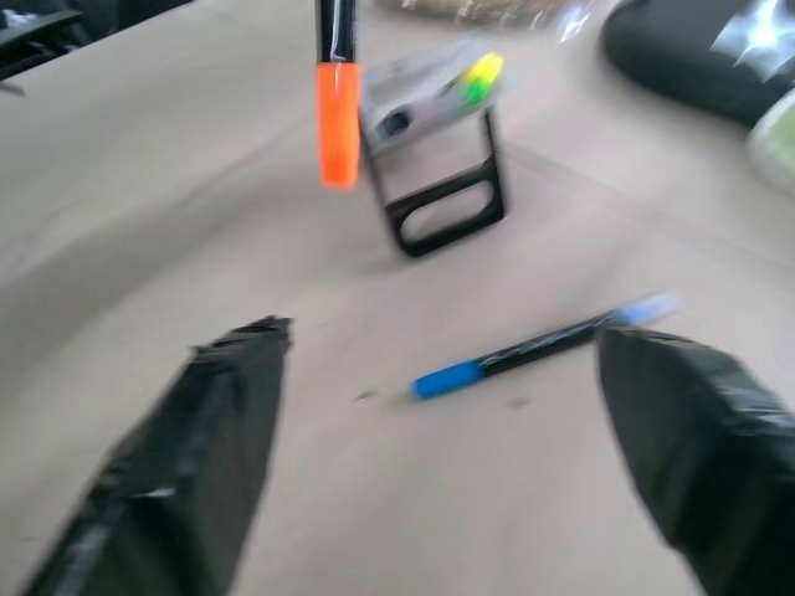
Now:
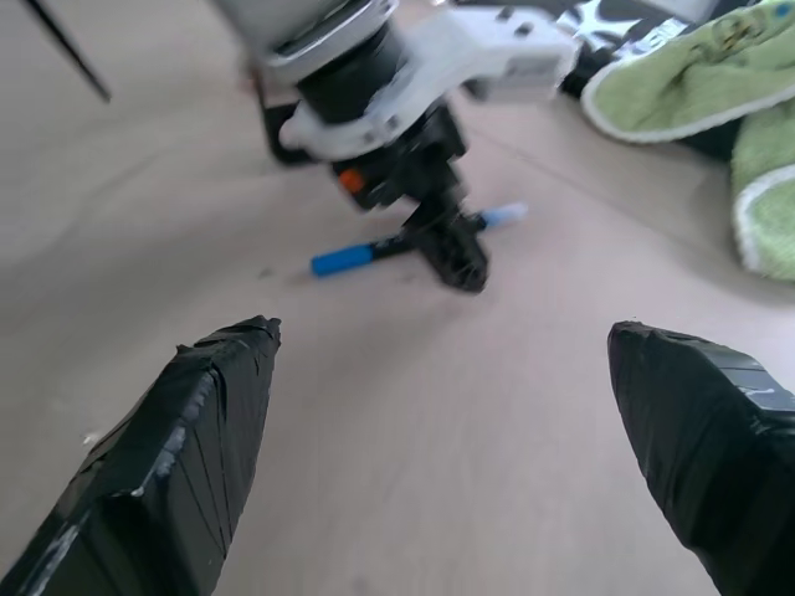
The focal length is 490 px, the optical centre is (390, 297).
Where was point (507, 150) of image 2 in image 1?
[649, 221]
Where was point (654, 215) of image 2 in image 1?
out of view
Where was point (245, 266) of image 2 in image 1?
[344, 386]
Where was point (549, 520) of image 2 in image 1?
out of view
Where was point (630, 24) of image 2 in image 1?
out of view
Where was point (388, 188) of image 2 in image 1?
moved
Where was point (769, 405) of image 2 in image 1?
on the gripper
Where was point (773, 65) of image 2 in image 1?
out of view
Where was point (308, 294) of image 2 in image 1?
[409, 422]
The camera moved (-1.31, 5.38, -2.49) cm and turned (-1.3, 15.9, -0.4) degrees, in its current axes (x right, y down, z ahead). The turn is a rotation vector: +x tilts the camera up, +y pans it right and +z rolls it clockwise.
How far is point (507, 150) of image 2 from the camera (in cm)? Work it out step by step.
In image 1: (649, 221)
Lens distortion: small
Without the rotation = (649, 221) rotated by (1.3, -15.9, 0.4) degrees = (495, 219)
Shift in y = 219 − 150 = 69 px
Pixels from centre = 219 − 297 = -78 px
Depth = (focal length × move down − pixels from centre × move ahead) / shift = (490 × 5.38 − (-78) × (-2.49)) / 69 = (2636.2 − 194.22) / 69 = 2441.98 / 69 = 35.4 cm
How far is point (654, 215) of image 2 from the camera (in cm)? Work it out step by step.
In image 1: out of view, so can't triangulate
Depth ≈ 34.0 cm
